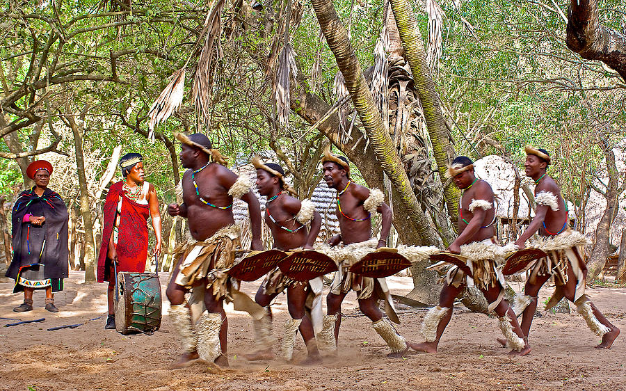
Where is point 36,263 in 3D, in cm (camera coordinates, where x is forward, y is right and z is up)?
(700, -346, -85)

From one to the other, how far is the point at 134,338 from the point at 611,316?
21.0 ft

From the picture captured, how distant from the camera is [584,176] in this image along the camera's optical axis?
1209 centimetres

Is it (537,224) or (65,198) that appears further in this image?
(65,198)

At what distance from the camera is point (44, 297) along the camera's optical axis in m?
8.31

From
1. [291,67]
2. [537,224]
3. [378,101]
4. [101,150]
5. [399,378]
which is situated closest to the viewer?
[399,378]

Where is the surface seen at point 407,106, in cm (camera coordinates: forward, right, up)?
(770, 130, 123)

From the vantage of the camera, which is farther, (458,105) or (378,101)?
(458,105)

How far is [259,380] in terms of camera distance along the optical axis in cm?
398

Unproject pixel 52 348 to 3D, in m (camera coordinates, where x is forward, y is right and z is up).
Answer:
(5.16, -2.40, -1.41)

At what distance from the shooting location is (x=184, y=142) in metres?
4.64

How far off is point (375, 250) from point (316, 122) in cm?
298

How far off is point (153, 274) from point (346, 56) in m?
2.95

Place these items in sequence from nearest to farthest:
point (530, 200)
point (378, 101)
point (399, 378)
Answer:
point (399, 378), point (378, 101), point (530, 200)

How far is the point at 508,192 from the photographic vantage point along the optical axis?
16891mm

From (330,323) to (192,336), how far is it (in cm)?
125

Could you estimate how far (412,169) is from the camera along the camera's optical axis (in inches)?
294

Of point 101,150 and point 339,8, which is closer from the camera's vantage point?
point 339,8

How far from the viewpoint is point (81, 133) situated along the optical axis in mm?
13078

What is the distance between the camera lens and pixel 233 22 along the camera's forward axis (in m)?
6.52

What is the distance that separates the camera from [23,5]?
719cm

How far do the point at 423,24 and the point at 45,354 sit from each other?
8.89m

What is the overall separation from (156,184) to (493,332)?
17.7m
